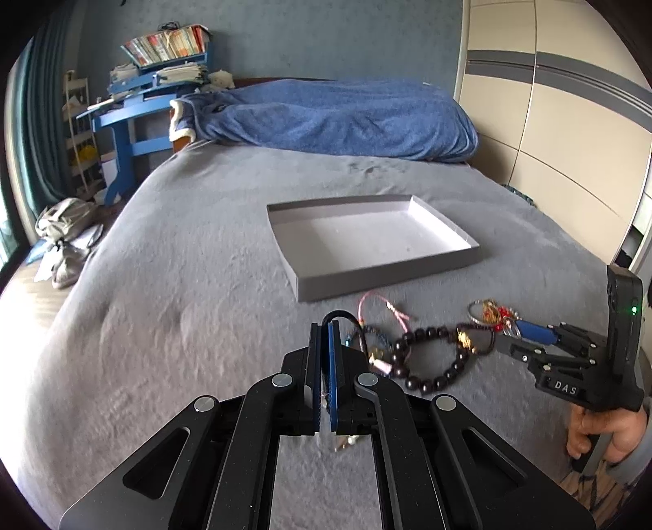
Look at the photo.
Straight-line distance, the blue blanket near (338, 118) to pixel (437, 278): 86.8 centimetres.
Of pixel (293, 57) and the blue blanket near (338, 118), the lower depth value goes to the blue blanket near (338, 118).
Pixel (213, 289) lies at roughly 27.6 centimetres from the camera.
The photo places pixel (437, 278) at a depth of 32.6 centimetres.
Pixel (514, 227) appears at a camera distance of 51.8 centimetres.
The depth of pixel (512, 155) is 119.3 centimetres.
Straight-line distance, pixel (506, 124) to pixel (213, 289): 191.5 centimetres.
